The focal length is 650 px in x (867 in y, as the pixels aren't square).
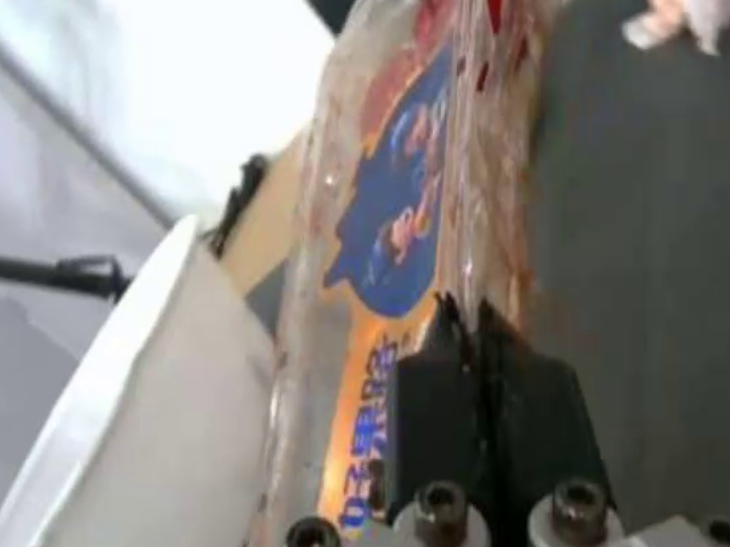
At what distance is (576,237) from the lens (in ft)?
0.760

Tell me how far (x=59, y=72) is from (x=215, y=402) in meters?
0.750

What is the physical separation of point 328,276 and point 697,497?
10.0 cm

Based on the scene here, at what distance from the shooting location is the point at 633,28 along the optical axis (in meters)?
0.271

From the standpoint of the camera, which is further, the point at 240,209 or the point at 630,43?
the point at 240,209

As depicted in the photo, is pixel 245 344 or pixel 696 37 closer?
pixel 696 37

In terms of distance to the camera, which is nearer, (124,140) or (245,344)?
(245,344)

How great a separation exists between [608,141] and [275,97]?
0.654 meters

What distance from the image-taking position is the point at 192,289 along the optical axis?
13.88 inches

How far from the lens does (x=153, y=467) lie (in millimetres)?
310

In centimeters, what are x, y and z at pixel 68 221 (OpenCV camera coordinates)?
(-45.5, -5.8, 104.1)

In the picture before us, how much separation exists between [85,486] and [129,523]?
0.025 meters

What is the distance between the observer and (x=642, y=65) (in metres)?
0.256

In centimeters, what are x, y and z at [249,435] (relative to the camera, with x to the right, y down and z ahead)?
(-6.2, 6.7, 35.5)

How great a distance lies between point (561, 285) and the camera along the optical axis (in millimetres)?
225

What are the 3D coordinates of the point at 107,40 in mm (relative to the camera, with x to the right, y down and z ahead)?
(-335, -227, 892)

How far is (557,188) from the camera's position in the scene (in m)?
0.258

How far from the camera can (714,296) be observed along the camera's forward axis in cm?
16.9

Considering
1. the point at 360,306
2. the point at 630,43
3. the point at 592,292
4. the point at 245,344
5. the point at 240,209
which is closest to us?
the point at 360,306

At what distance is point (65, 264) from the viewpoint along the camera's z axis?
863mm

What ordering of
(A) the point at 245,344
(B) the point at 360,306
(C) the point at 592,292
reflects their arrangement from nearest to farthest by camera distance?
(B) the point at 360,306 < (C) the point at 592,292 < (A) the point at 245,344

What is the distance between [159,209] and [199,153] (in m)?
0.142

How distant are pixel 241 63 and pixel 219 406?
0.561 m
